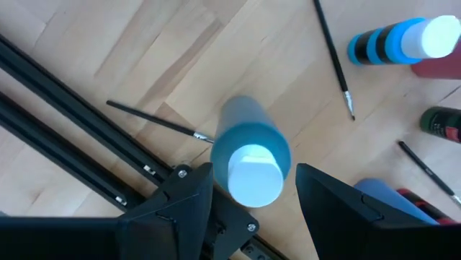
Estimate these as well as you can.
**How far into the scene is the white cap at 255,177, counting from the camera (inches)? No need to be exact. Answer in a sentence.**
Along the camera's viewing axis, the white cap at 255,177 is 4 inches out.

